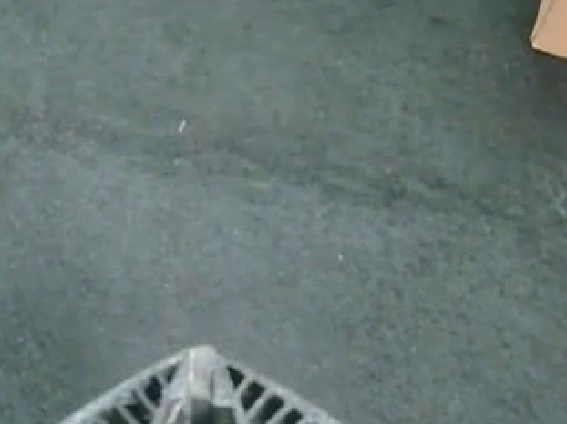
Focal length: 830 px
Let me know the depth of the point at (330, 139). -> 20.2 cm.
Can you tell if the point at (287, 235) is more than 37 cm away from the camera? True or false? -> False.
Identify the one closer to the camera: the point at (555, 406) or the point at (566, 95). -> The point at (555, 406).
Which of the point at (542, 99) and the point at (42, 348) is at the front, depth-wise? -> The point at (42, 348).
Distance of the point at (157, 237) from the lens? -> 18.7 cm.
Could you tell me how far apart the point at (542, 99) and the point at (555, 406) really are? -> 7.8 cm.
